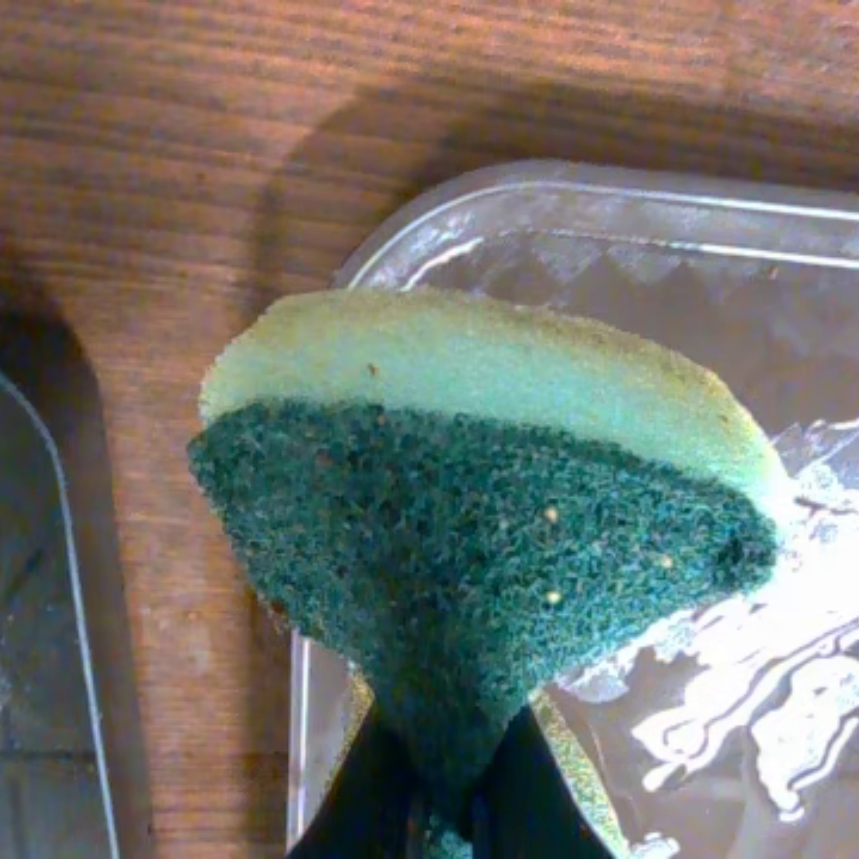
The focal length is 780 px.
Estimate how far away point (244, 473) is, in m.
0.071
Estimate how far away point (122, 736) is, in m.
0.193
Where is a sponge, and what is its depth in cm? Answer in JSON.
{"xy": [495, 485], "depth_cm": 6.9}
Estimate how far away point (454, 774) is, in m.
0.068
